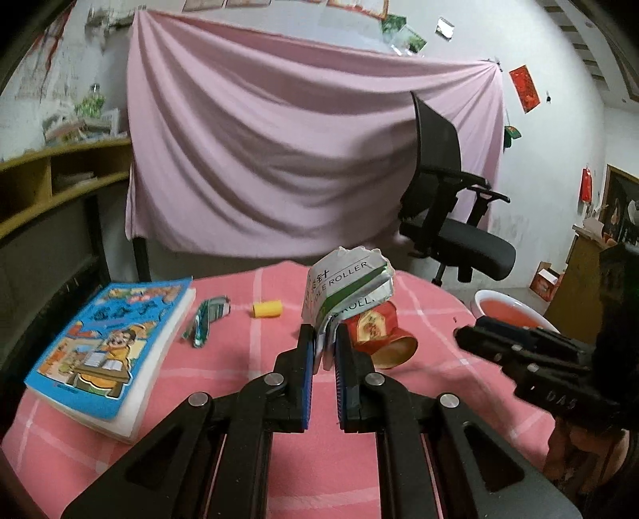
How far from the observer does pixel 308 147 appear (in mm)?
853

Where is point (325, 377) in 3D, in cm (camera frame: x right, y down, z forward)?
(0.4, 8.8, 18.6)

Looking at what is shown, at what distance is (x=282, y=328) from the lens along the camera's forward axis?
23.3 centimetres

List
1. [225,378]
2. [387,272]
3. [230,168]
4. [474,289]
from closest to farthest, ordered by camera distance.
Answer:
[387,272] < [225,378] < [230,168] < [474,289]

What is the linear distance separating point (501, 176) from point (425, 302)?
143.8 centimetres

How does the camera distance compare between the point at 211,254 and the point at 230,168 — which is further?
the point at 211,254

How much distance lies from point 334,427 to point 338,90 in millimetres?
1042

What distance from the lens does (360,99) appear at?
0.822m

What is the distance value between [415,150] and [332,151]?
39.6 centimetres

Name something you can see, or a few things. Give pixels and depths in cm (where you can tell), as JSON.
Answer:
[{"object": "blue picture book", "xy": [108, 351]}, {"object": "pink checked tablecloth", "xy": [224, 367], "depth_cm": 17.5}, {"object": "green wrapper", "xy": [206, 315], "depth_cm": 20.3}, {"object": "small yellow cylinder", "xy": [266, 308], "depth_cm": 24.3}, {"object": "black office chair", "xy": [451, 208], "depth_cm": 63.3}]

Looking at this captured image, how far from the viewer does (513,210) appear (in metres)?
1.298

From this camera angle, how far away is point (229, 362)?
18.1 centimetres

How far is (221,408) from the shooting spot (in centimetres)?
6.3

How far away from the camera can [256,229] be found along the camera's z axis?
961 millimetres

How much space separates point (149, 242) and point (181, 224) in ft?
0.924

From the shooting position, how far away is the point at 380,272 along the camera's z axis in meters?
0.104

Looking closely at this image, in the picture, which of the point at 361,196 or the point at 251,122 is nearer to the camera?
the point at 251,122

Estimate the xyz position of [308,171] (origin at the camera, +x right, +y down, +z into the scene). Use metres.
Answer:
(-0.049, -0.386, 0.907)
